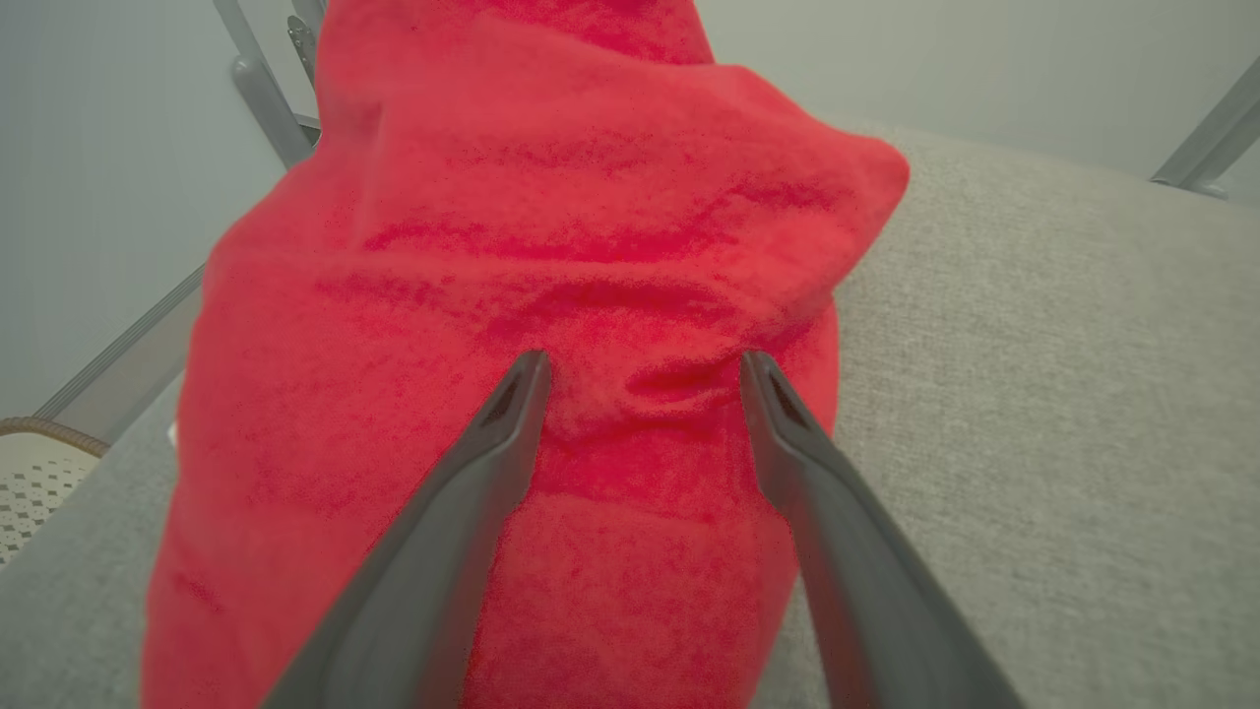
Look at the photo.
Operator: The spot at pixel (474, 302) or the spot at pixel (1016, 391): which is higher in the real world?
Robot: the spot at pixel (474, 302)
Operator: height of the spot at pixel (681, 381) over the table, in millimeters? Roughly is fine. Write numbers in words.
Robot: twenty-seven millimetres
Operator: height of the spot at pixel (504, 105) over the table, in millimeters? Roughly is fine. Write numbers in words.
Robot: sixty-two millimetres
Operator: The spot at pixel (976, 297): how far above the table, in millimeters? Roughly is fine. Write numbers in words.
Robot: zero millimetres
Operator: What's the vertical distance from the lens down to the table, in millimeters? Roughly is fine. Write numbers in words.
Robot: one hundred twenty-one millimetres
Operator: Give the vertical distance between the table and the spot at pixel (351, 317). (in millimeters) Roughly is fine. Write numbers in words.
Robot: thirty-three millimetres
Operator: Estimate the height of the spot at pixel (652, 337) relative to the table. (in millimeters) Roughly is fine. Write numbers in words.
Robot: thirty-three millimetres
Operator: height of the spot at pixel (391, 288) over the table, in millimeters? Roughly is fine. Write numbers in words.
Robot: thirty-six millimetres
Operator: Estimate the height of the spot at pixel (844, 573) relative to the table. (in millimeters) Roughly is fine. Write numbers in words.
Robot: fifty-four millimetres
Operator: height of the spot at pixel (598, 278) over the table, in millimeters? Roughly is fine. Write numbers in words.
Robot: forty-two millimetres
